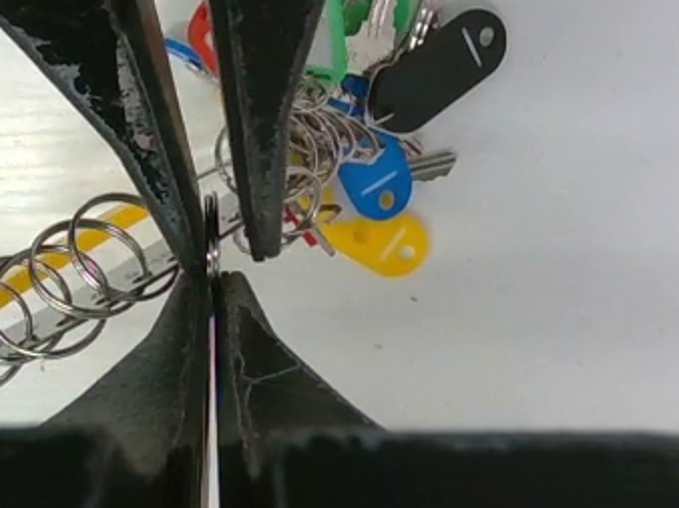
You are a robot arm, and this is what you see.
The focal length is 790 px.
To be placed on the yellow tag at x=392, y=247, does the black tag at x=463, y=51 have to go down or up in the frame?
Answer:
Down.
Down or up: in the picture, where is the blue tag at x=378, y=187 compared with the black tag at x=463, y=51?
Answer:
Down.
